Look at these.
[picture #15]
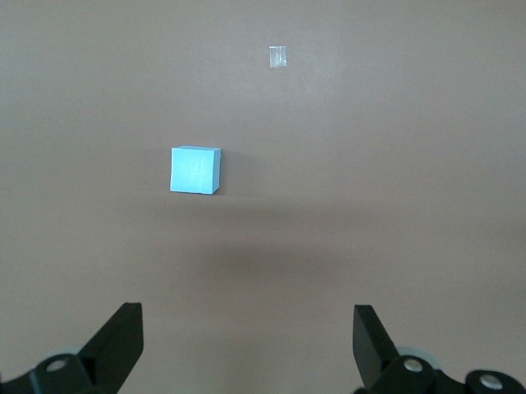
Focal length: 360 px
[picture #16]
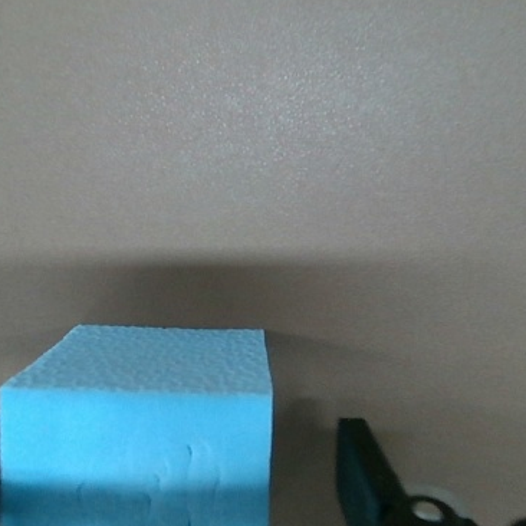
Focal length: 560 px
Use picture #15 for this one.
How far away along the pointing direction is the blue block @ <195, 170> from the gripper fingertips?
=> 0.337 m
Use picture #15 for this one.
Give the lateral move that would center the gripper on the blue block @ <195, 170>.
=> Left by 0.096 m
